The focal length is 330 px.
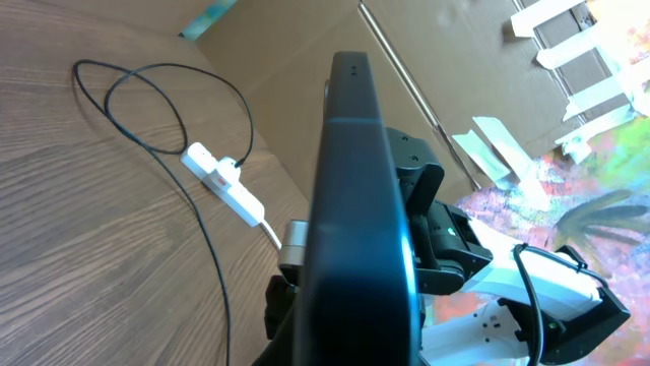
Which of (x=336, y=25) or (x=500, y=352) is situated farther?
(x=336, y=25)

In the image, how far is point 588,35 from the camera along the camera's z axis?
0.78 metres

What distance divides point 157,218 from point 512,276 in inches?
18.68

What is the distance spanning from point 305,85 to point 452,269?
773 millimetres

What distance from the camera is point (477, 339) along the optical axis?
1.373 feet

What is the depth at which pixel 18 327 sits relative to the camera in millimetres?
300

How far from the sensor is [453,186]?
943 millimetres

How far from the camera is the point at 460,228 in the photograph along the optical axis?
0.992ft

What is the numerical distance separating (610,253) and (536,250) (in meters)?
0.85

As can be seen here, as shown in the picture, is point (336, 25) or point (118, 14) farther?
point (336, 25)

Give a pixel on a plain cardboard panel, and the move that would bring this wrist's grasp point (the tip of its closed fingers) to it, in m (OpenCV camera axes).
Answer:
(437, 51), offset (0.288, -0.375, 0.754)

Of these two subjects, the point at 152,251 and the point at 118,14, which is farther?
the point at 118,14

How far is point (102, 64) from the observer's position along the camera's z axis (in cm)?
57.8

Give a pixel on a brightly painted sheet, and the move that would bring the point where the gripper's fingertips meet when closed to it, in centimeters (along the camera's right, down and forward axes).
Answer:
(599,174), offset (73.1, -5.8, 77.5)

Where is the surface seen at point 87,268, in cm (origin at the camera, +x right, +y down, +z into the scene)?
(-27.4, 9.8, 37.6)

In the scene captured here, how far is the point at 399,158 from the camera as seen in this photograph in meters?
0.22

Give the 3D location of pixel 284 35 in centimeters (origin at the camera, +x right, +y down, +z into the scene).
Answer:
(-11.3, -40.8, 90.5)

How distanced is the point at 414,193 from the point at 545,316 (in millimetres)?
281

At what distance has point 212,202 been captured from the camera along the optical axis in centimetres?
63.0
